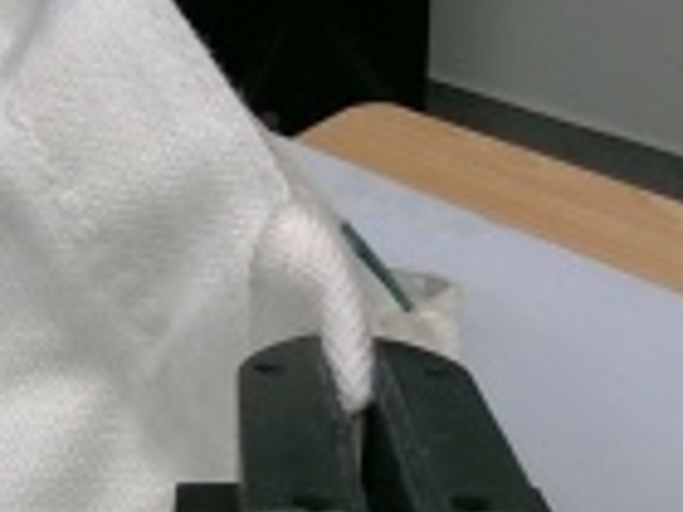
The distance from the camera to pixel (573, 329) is 438 mm.
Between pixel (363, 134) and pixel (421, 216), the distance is 124 mm.
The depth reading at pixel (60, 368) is 157 mm.
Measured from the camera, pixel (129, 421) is 151 mm away.
